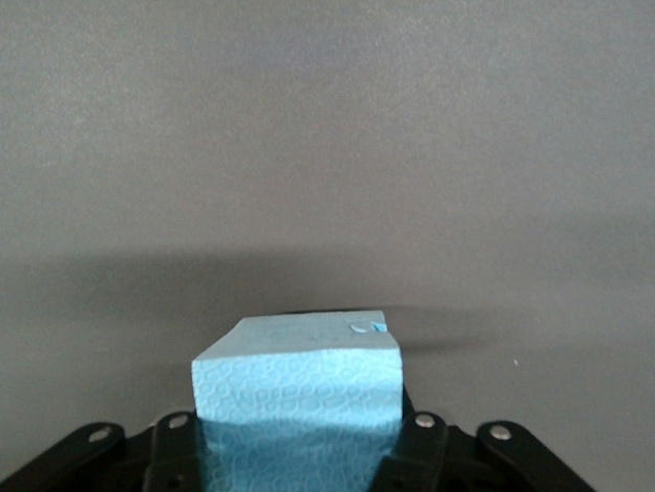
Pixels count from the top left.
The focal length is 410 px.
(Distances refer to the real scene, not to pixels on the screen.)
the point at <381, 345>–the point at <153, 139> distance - 0.131 meters
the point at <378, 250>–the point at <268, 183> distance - 0.057 meters
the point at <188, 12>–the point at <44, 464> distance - 0.164 meters
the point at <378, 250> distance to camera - 0.184 meters
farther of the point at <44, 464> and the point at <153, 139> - The point at <153, 139>
